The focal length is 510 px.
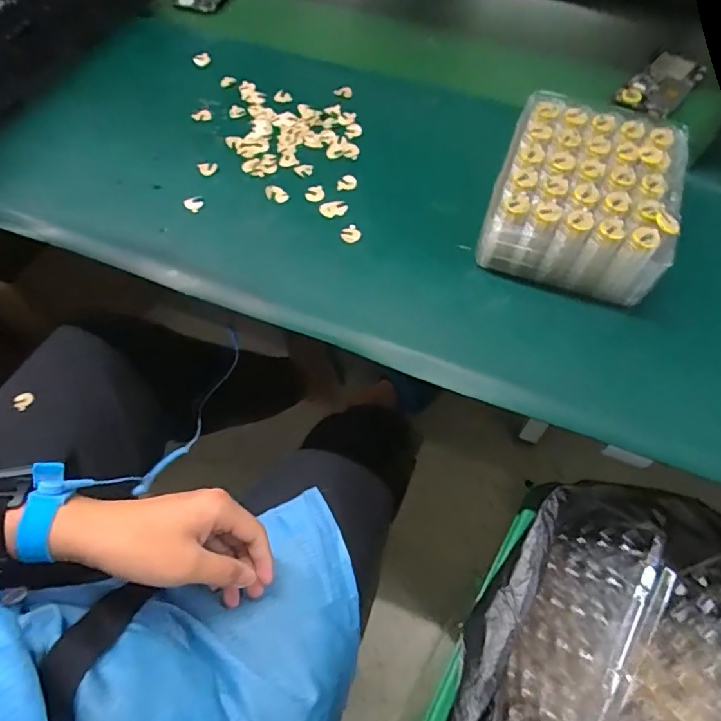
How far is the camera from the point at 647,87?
0.604 m

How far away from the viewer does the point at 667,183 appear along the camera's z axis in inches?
16.99

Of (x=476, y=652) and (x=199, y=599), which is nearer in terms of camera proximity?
(x=476, y=652)

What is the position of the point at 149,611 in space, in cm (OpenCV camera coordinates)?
(-17.5, 20.8, 42.3)

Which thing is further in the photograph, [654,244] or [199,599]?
[199,599]

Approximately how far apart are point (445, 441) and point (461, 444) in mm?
35

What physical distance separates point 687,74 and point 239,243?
57.2 centimetres

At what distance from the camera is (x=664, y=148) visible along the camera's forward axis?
1.488 ft

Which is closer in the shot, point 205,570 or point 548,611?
point 205,570

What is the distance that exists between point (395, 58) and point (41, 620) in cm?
84.7

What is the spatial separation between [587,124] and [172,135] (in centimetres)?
41.6

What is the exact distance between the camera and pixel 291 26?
0.763 m

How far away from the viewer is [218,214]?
0.508 meters

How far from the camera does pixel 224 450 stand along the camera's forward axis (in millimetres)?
857

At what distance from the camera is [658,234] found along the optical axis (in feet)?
1.312

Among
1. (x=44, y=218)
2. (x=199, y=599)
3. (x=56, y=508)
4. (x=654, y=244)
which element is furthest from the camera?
(x=44, y=218)

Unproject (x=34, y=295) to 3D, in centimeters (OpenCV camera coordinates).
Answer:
(-65.6, -13.0, 102.6)

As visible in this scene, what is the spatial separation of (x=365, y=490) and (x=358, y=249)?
0.870 feet

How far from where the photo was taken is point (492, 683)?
0.379m

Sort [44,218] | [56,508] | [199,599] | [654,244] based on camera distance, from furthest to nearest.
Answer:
[44,218] > [199,599] > [654,244] > [56,508]

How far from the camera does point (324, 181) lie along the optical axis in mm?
524

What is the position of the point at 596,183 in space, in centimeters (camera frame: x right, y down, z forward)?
(19.9, -15.0, 43.0)

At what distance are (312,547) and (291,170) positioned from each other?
15.16 inches
